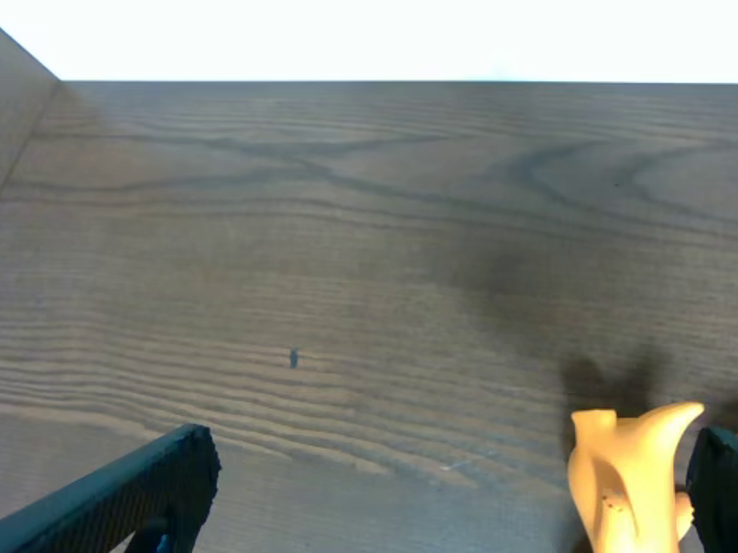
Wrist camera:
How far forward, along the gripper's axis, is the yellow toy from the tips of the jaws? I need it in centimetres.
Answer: 10.9
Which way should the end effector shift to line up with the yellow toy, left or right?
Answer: right
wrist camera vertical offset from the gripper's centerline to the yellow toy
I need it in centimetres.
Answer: 15.6 down
